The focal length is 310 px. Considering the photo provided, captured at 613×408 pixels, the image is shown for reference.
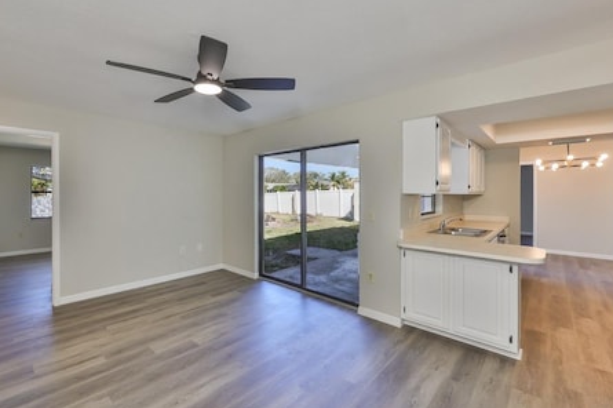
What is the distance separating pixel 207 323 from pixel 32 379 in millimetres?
1472

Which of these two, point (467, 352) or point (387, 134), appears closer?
point (467, 352)

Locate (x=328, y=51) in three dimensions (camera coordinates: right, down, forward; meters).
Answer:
(0.15, -1.16, 2.34)

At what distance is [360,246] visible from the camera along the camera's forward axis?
3.79 m

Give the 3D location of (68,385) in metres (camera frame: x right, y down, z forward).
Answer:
(-1.75, 1.31, 2.17)

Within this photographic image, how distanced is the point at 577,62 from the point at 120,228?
5.11 meters

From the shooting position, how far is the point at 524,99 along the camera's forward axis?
2697 mm

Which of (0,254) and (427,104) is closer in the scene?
(427,104)

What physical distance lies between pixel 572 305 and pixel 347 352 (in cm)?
315

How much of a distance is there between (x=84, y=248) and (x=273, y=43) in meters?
3.62

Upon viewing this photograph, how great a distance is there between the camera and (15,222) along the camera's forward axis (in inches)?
251

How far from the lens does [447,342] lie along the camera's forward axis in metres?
3.14

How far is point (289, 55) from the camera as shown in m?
2.36

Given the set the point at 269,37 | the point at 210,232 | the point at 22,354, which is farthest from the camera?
the point at 210,232

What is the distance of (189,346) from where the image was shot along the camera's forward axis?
9.22 feet

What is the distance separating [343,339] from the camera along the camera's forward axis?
310 cm

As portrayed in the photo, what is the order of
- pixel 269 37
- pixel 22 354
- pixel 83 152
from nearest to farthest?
pixel 269 37, pixel 22 354, pixel 83 152

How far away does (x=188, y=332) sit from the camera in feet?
10.1

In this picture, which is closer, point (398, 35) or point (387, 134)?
point (398, 35)

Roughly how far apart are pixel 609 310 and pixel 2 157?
34.8 feet

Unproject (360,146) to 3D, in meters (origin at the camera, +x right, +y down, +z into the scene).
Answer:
(0.60, -0.69, 3.73)

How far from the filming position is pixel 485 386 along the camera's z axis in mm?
2464

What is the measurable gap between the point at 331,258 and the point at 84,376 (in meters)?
3.14
